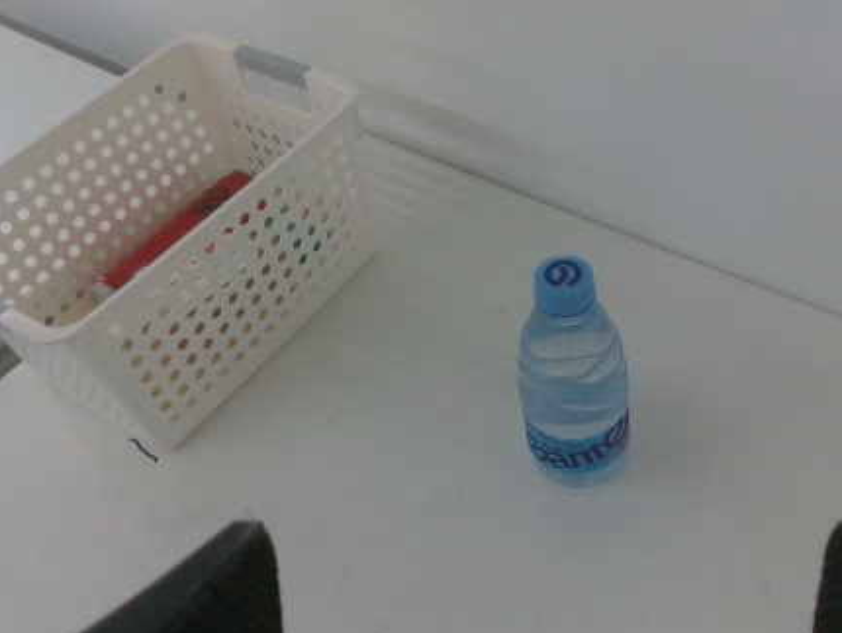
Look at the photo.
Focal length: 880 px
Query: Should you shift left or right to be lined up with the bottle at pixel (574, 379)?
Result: right
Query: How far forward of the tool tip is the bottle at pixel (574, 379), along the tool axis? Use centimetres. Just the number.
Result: 33.8
